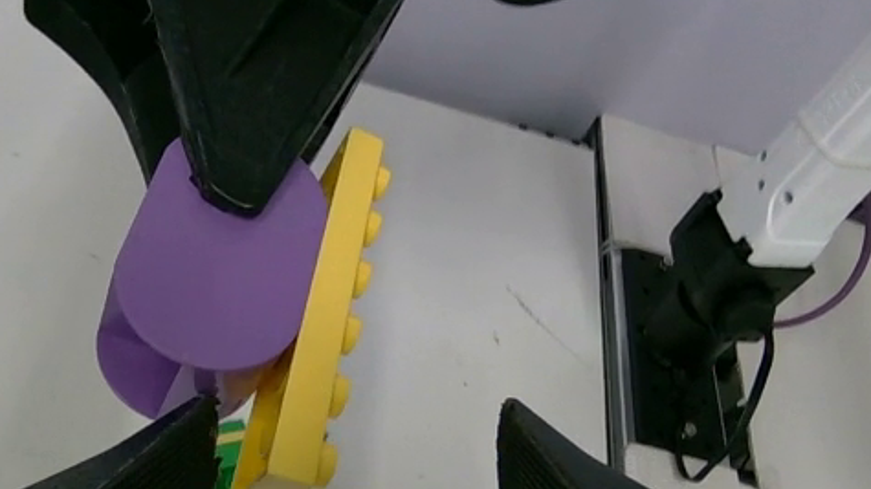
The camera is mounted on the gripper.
Query: Looking from the bottom of the picture upward, is the yellow lego at pixel (285, 458) seen earlier than the purple-green lego at pixel (208, 288)?
Result: yes
Query: Viewed upside down, would the purple-green lego at pixel (208, 288) look lower in the photo than the yellow lego at pixel (285, 458)?
Result: yes
